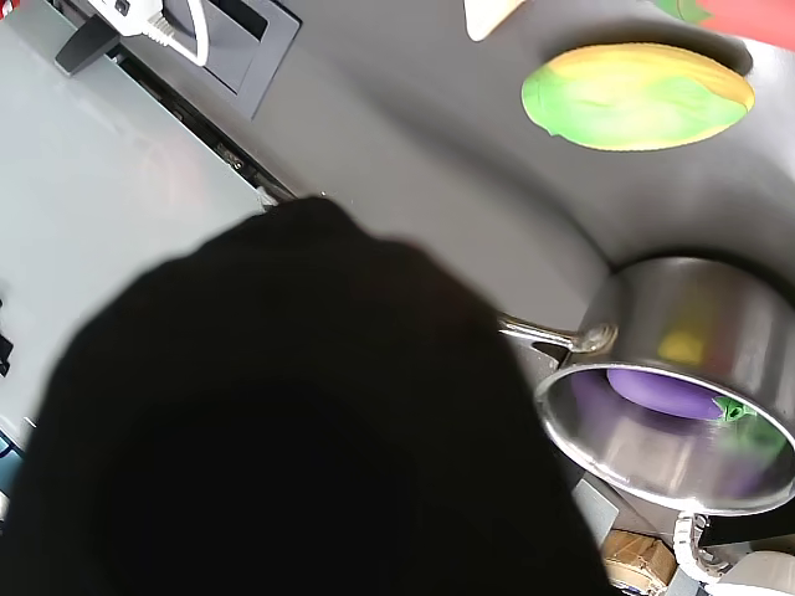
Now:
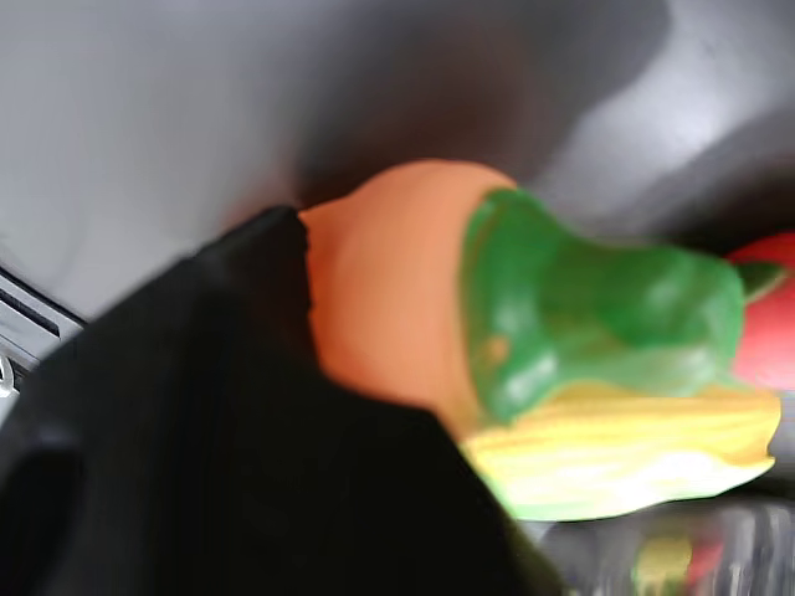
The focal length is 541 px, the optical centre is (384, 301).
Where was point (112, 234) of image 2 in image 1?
out of view
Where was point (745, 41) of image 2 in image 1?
out of view
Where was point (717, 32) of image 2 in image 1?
out of view
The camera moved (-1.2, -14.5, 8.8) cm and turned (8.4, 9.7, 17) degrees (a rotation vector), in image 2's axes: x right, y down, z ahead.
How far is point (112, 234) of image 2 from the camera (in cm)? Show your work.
In image 1: out of view, so can't triangulate
Depth ≈ 15.4 cm
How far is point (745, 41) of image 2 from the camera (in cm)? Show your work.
In image 1: out of view, so can't triangulate
Depth ≈ 6.2 cm
